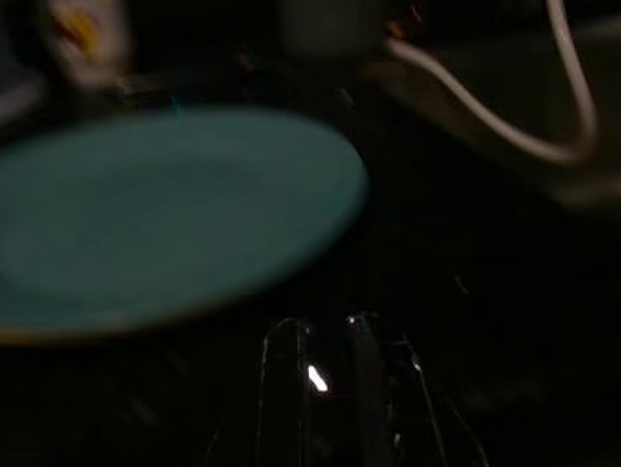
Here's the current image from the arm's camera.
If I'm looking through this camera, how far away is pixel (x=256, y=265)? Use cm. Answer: 22.6cm
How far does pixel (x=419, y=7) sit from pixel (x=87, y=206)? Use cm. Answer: 45.2cm
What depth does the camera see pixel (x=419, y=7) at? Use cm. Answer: 62.3cm
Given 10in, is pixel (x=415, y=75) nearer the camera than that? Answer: nope
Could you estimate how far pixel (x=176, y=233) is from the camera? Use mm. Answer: 278mm
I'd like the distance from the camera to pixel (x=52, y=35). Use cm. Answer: 53.3cm
